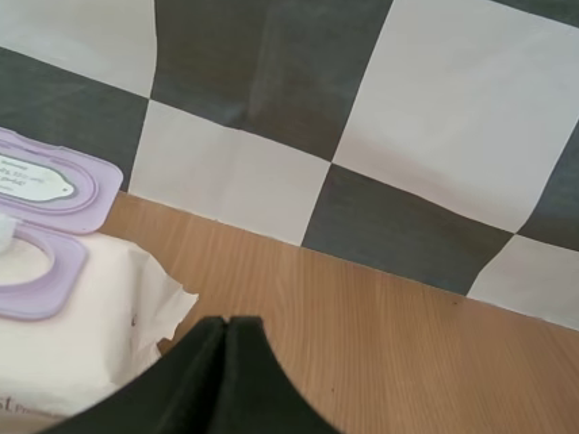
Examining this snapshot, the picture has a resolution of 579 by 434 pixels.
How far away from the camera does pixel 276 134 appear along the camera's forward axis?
413 mm

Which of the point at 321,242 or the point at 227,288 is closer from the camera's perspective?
the point at 227,288

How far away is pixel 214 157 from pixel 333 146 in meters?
0.099

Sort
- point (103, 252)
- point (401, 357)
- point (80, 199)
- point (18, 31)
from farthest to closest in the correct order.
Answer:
point (18, 31) > point (401, 357) > point (80, 199) > point (103, 252)

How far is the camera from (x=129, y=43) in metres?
0.392

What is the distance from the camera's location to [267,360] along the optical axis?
95 mm

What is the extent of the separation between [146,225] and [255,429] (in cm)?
36.7

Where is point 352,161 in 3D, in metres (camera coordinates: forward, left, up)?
(0.414, -0.050, 0.044)

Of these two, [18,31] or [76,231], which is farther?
[18,31]

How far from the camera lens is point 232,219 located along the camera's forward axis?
455mm

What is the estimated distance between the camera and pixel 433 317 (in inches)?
17.09

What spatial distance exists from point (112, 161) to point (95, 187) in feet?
0.471

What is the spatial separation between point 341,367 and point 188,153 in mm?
208

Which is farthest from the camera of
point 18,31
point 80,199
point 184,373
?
point 18,31

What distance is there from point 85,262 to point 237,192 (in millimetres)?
205

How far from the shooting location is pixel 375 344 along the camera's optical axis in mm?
382

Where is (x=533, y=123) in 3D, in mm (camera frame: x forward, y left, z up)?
(373, -176, 67)

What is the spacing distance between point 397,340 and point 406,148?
0.144m

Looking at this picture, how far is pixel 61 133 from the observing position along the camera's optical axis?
0.435 meters

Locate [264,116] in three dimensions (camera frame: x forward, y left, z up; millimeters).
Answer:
(405, 19, 78)

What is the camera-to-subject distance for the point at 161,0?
1.175 ft

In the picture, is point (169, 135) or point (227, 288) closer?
point (227, 288)

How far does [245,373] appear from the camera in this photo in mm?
88
